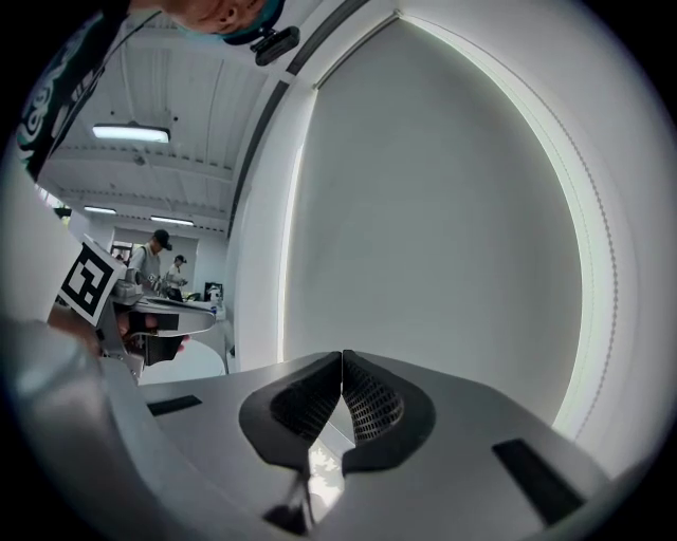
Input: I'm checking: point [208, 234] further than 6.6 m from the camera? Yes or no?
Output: No
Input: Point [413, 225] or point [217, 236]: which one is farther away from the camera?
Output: Probably point [217, 236].
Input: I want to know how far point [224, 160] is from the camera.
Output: 1.88 m.
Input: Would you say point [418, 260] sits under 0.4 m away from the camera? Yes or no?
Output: Yes
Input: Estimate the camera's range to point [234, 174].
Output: Roughly 2.03 m.
